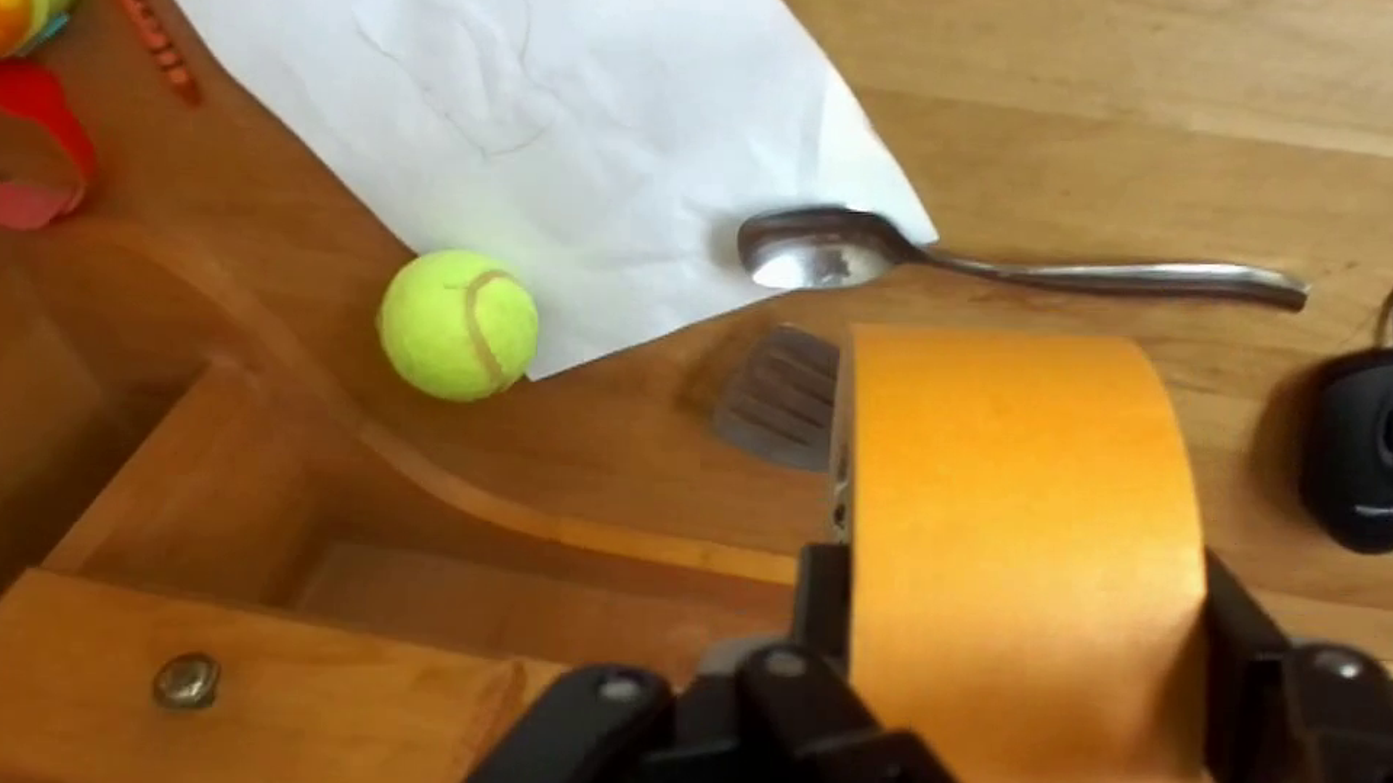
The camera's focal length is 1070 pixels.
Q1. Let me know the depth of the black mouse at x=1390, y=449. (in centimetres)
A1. Looks like 39.5cm.

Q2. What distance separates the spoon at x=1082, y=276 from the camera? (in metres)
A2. That's 0.390m.

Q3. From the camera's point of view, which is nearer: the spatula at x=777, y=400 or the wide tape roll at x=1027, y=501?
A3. Pretty sure it's the wide tape roll.

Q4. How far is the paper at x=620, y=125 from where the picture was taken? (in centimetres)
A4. Around 38.2cm.

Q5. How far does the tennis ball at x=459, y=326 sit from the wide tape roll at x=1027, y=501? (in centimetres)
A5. It comes to 32.1cm.

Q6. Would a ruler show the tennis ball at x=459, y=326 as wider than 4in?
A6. no

